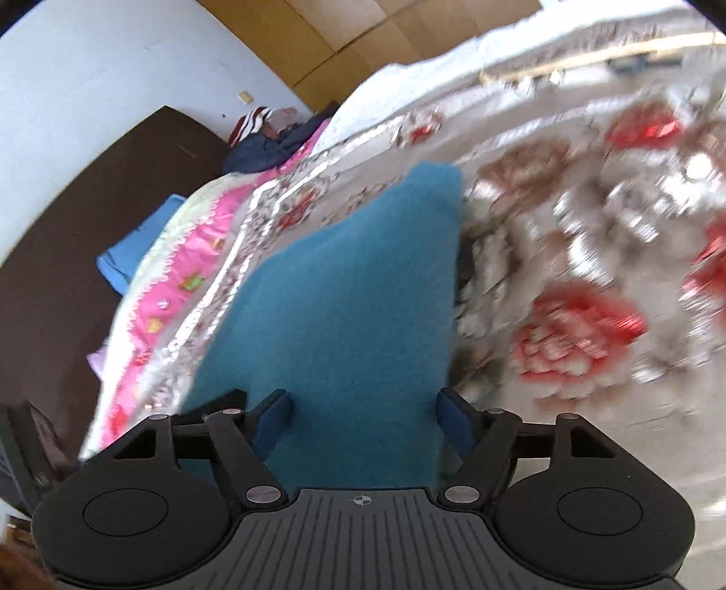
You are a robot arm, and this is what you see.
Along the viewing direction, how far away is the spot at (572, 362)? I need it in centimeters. 14.6 cm
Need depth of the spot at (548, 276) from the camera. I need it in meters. 0.183 m
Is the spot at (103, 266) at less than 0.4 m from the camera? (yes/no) no
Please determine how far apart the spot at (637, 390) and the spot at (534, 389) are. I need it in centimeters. 5.5 cm
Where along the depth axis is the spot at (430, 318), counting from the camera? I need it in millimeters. 171 mm
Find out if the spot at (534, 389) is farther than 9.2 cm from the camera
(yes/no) yes
